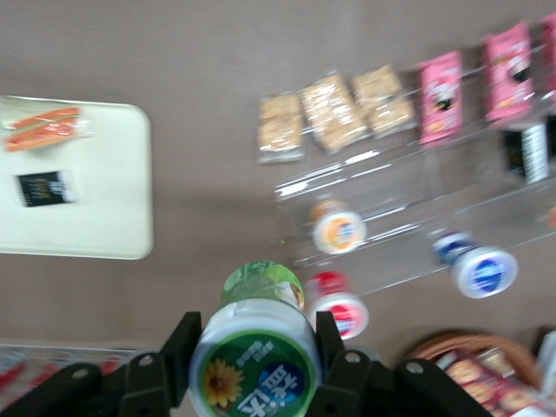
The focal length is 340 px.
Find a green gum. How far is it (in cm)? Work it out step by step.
Location: (256, 352)
Opposite edges: (200, 339), (314, 339)
Apparent size = 314 − 200 = 114 px
True size ≈ 4.5 cm
Depth = focal length × true size / apparent size = 340 × 4.5 / 114 = 13.4 cm
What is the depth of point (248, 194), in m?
0.58
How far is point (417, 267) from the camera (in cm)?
62.4
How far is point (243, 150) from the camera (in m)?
0.57
